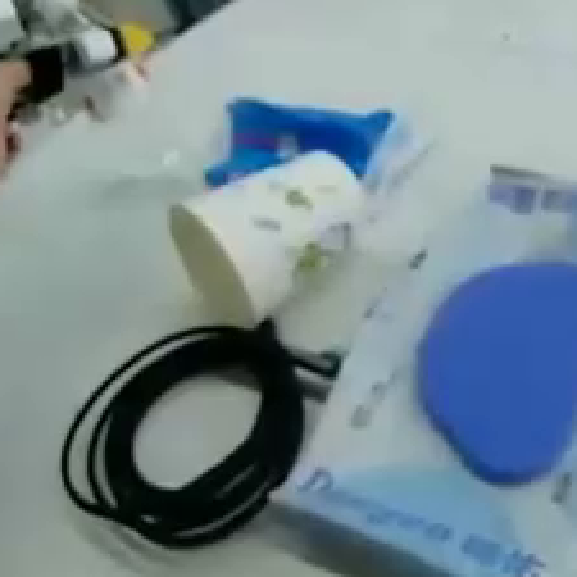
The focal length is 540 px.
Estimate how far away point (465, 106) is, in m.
0.349
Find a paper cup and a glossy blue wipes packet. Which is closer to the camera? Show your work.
Paper cup: pixel (265, 234), depth ≈ 23.1 cm
Glossy blue wipes packet: pixel (503, 393), depth ≈ 19.5 cm
Compare the depths: 19.5 < 23.1
Closer to the camera: glossy blue wipes packet
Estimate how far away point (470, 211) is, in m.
0.259
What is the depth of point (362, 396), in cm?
21.3
